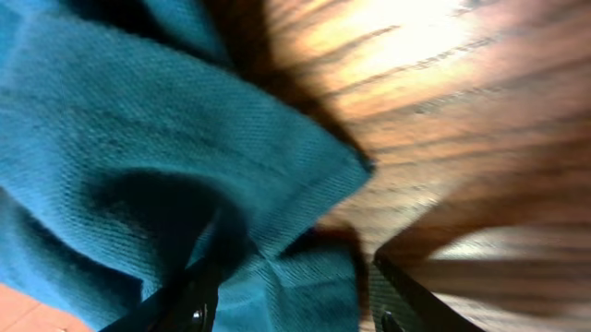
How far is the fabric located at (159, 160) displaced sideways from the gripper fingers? Just about 1.3 in to the left.
